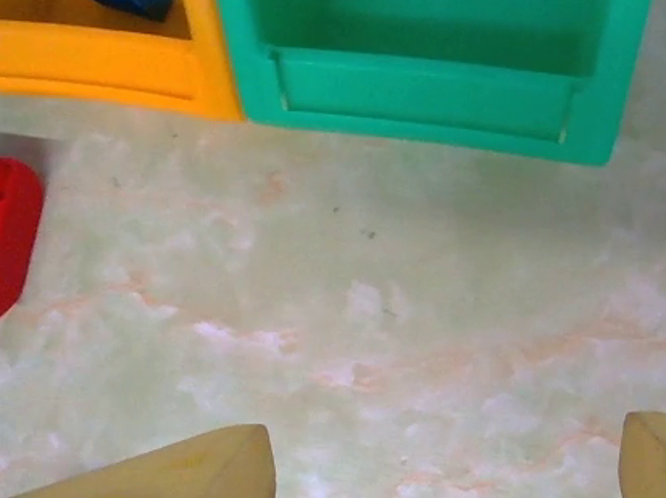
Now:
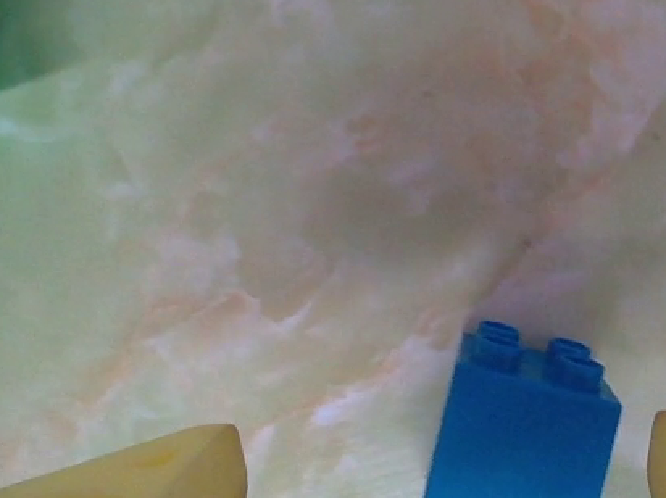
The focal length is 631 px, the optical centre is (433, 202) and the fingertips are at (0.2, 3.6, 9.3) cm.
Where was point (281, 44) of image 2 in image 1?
out of view
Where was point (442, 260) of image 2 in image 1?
out of view
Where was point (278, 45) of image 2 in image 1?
out of view
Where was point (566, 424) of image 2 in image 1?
out of view
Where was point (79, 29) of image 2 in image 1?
[639, 117]
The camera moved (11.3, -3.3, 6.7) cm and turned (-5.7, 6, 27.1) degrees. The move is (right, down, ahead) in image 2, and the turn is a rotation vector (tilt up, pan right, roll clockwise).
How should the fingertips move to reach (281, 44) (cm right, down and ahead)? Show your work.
Match in image 1: out of view, so can't triangulate
Depth by eye: about 15.2 cm
Right of the camera = (x - centre x) * depth / focal length = (281 - 433) * 15.2 / 631 = -3.7 cm
Down from the camera = (y - centre y) * depth / focal length = (44 - 202) * 15.2 / 631 = -3.8 cm
Offset = (right, down, depth) - fingertips = (-3.7, -3.8, 15.2) - (0.2, 3.6, 9.3) = (-3.9, -7.4, 5.9) cm
Between the fingers? no
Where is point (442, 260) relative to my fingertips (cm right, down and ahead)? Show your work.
Match in image 1: out of view, so can't triangulate
Depth by eye: about 14.8 cm
Right of the camera = (x - centre x) * depth / focal length = (442 - 433) * 14.8 / 631 = 0.2 cm
Down from the camera = (y - centre y) * depth / focal length = (260 - 202) * 14.8 / 631 = 1.4 cm
Offset = (right, down, depth) - fingertips = (0.2, 1.4, 14.8) - (0.2, 3.6, 9.3) = (0.0, -2.2, 5.5) cm
Between the fingers? no
